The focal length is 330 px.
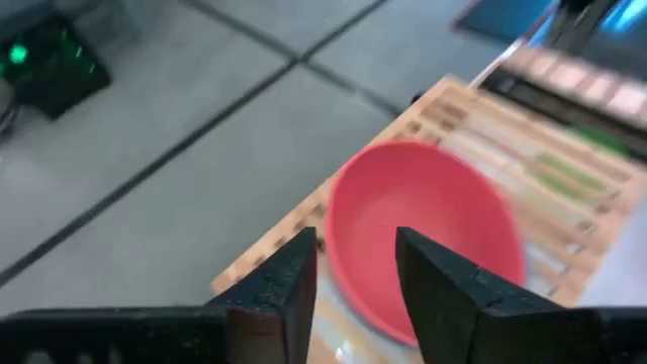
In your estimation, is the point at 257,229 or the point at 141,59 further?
the point at 141,59

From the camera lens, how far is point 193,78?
7.178ft

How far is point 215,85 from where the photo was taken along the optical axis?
211.5 centimetres

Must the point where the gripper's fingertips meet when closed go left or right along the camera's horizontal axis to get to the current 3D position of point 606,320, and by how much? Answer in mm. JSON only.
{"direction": "right", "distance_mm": 20}

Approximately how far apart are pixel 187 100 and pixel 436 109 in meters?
1.978

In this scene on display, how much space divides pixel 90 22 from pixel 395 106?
2514 mm

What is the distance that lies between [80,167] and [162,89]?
0.690 meters

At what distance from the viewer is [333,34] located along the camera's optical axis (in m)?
2.312

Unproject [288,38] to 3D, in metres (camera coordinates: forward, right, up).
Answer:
(2.338, -0.271, 1.046)

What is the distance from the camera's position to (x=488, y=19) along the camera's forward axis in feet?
7.527

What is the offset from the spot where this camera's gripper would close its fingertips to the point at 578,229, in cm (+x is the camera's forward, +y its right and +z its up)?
(21.6, 24.4, -2.5)

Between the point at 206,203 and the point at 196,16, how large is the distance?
1858 mm

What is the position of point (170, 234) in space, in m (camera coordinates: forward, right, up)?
(1.524, -0.730, -0.230)

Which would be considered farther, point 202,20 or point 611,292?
point 202,20

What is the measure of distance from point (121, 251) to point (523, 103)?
165.5cm

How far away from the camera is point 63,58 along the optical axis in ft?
6.994

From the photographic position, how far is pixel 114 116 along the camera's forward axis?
2050 mm

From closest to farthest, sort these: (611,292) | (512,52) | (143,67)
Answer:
(611,292) < (512,52) < (143,67)

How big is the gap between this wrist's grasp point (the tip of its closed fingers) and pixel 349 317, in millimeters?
221

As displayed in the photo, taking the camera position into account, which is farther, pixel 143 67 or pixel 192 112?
pixel 143 67

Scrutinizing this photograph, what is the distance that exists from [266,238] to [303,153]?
1395mm

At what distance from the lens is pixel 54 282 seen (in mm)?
1449

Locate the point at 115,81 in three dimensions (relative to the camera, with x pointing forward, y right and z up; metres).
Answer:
(2.256, -1.467, 0.720)

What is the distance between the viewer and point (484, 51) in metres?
2.045

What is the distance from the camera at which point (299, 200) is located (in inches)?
61.04

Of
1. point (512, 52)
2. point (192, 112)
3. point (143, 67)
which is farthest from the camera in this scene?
point (143, 67)

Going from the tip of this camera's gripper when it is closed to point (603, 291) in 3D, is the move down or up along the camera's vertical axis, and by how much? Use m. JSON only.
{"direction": "down", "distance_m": 0.130}
